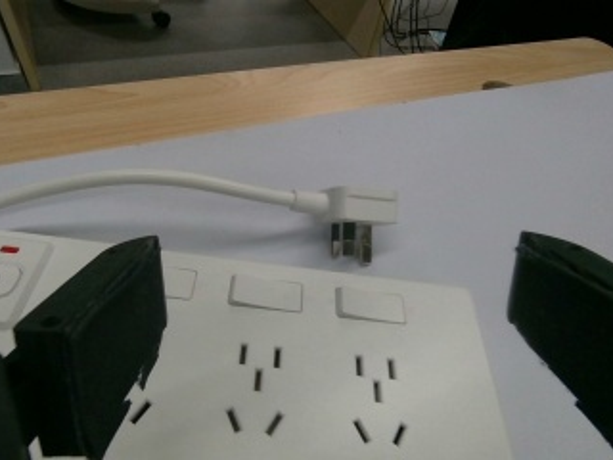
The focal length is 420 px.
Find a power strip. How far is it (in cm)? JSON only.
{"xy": [322, 365], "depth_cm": 15.6}
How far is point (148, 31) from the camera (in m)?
1.601
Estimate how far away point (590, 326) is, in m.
0.074
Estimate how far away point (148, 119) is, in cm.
30.3
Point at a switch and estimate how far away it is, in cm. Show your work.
Position in the image: (363, 303)
Endpoints: (336, 301), (403, 309)
Size in pixels = √((403 - 336)² + (309 - 301)²) = 67 px
Physical size ≈ 2.9 cm
Depth = focal length · physical size / size in pixels = 420 · 2.9 / 67 = 18.2 cm
